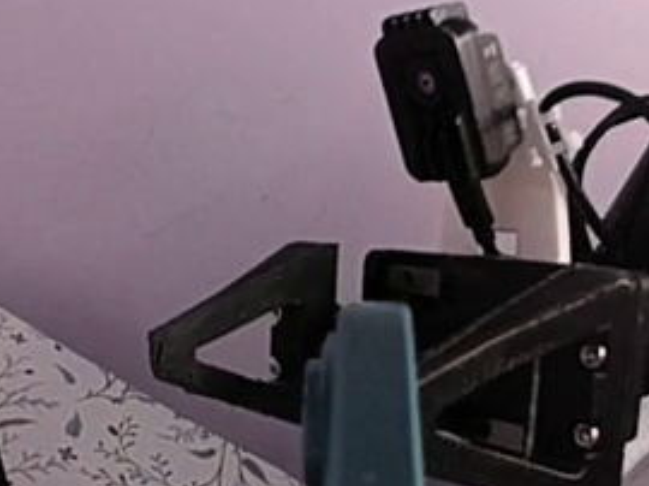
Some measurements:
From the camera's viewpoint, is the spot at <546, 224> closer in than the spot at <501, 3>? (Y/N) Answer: Y
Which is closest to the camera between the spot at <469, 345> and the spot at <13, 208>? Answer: spot at <469, 345>
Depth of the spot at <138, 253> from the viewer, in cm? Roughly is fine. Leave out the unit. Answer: 70
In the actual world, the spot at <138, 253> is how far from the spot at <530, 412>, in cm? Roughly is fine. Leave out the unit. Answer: 54
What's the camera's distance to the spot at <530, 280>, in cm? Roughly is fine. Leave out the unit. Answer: 22
